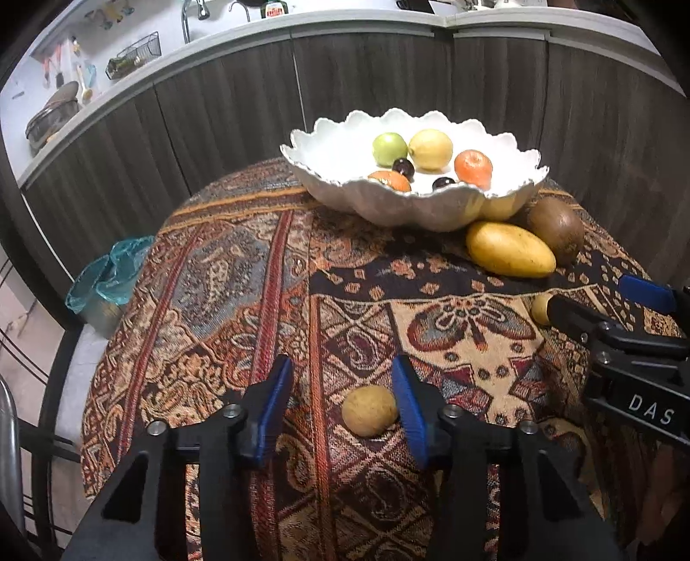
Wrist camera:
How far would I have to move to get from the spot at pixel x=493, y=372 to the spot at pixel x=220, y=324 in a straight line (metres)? 0.180 metres.
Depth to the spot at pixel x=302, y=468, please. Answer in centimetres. 10.8 centimetres.
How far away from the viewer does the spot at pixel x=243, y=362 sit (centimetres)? 15.1 centimetres.
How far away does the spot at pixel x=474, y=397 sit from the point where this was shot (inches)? 4.9 inches.
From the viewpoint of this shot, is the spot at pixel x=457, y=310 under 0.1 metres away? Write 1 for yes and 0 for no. 0
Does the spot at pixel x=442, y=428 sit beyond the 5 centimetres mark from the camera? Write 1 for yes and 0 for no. 1
